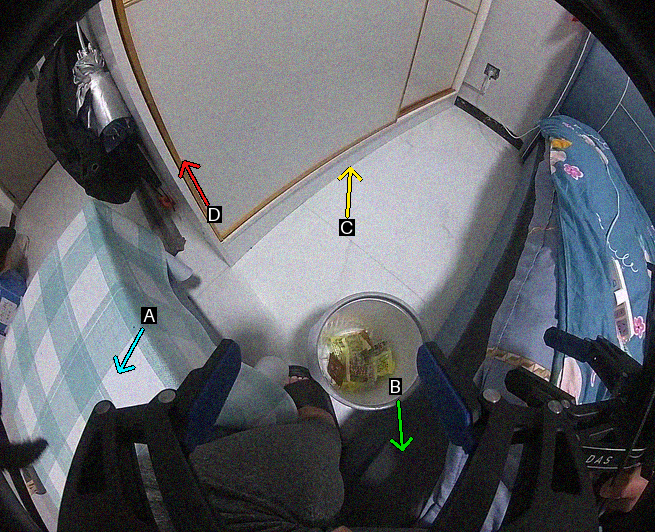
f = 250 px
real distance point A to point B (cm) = 38.7
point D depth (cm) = 34.3
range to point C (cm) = 85.2
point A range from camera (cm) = 18.0
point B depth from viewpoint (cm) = 30.8
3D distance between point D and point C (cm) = 63.8
